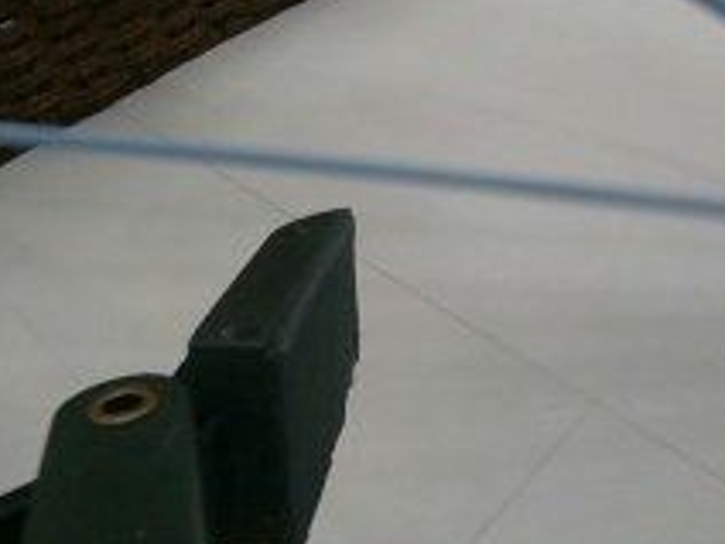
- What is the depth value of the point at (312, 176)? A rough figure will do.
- Maybe 31 centimetres.
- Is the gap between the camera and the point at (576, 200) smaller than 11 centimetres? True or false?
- false
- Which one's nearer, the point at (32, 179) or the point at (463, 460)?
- I'd say the point at (463, 460).
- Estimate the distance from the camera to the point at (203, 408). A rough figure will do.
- The depth is 7 centimetres.
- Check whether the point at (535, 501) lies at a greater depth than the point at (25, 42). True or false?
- false
